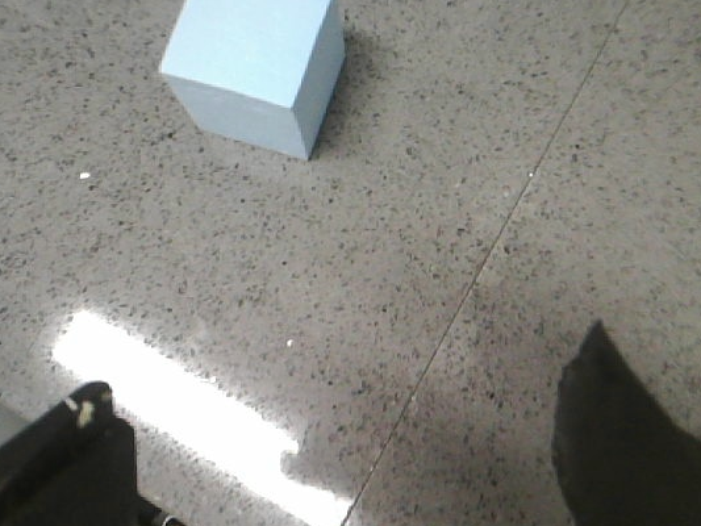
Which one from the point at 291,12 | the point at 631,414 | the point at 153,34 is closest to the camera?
the point at 631,414

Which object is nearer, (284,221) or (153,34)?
(284,221)

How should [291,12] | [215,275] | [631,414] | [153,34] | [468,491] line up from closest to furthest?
[631,414]
[291,12]
[468,491]
[215,275]
[153,34]

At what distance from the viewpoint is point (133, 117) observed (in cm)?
32.3

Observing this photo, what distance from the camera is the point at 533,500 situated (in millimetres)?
282

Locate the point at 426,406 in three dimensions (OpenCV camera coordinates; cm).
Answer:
(3.4, 6.4, 29.1)

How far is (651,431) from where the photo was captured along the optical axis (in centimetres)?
9.1

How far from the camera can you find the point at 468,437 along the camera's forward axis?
11.32 inches

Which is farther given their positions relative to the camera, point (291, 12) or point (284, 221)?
point (284, 221)

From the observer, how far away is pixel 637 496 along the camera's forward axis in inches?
3.56

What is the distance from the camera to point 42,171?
32.0cm

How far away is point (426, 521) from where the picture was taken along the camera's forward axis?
28.2 centimetres

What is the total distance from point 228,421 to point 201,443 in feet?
0.049

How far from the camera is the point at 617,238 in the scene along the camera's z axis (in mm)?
302

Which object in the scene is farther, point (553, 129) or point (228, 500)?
point (553, 129)

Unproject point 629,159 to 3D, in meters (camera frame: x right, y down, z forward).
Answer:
(0.130, -0.048, 0.308)

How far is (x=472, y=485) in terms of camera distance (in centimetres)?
28.4

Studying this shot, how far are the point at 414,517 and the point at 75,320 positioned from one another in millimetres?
179

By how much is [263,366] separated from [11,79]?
0.200 m

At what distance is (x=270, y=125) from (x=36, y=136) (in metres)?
0.131

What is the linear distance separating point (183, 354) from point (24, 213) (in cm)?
10.8

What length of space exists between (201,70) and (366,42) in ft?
0.330

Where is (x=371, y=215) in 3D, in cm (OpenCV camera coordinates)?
(1.0, -2.3, 30.8)
